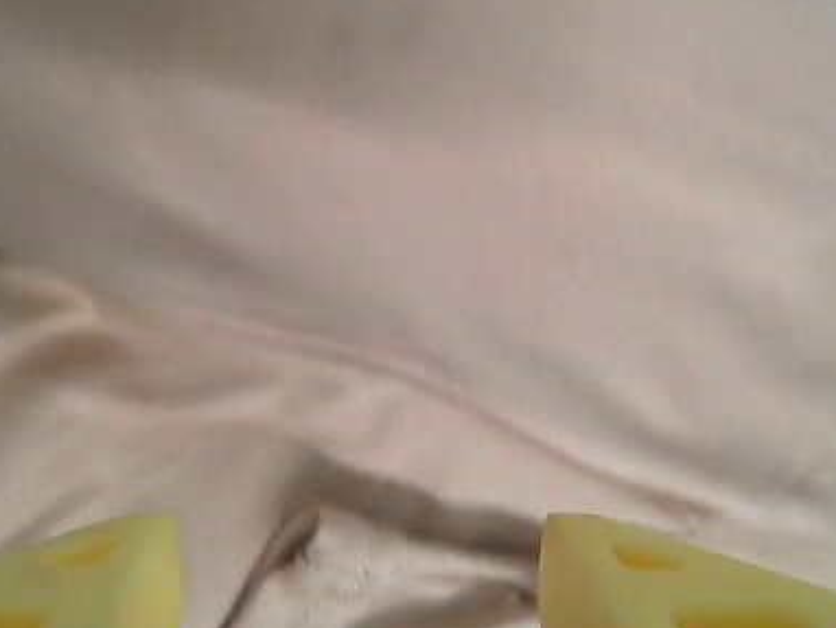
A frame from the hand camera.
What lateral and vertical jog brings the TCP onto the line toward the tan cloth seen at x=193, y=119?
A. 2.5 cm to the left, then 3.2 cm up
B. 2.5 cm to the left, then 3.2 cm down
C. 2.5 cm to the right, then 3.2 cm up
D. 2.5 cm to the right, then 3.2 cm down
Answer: A. 2.5 cm to the left, then 3.2 cm up
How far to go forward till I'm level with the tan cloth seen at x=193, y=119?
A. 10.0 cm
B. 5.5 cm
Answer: B. 5.5 cm
